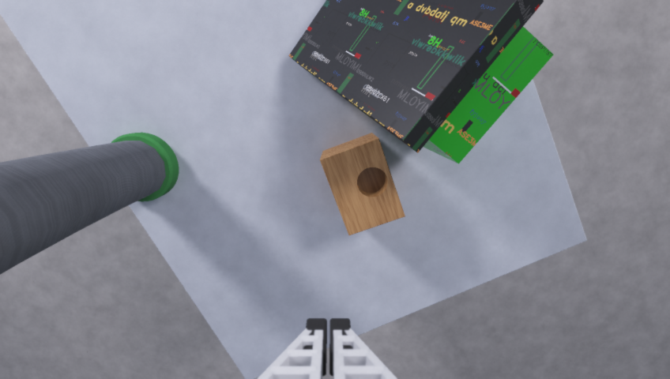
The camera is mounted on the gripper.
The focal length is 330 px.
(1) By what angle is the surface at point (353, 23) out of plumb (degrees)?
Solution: 41
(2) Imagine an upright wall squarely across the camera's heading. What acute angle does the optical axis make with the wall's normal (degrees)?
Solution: 76
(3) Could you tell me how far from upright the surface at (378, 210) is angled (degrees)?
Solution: 90
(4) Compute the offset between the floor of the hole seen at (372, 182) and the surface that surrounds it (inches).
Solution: 0.7
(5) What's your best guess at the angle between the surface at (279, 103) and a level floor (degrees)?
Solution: 0
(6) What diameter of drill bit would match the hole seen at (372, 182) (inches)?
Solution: 1.3
